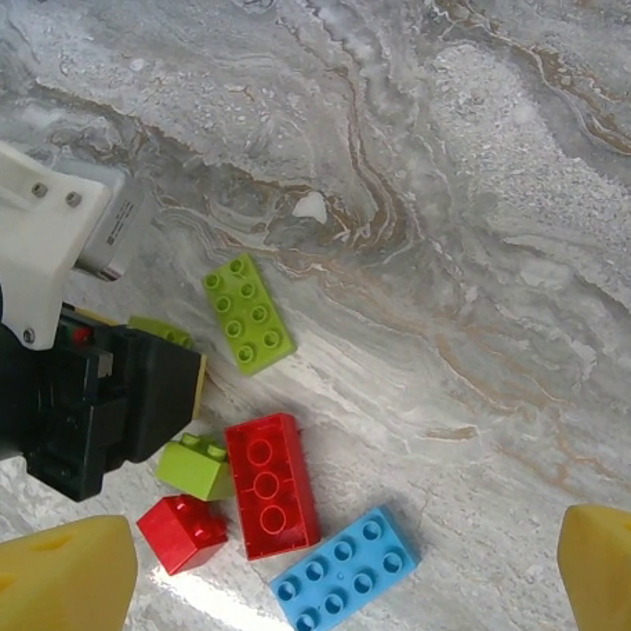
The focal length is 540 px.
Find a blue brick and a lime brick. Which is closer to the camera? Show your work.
Blue brick: pixel (361, 562), depth ≈ 24.2 cm
Lime brick: pixel (257, 334), depth ≈ 29.1 cm
Comparison: 24.2 < 29.1
Answer: blue brick
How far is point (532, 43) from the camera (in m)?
0.301
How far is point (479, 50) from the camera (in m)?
0.308
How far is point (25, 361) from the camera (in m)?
0.200
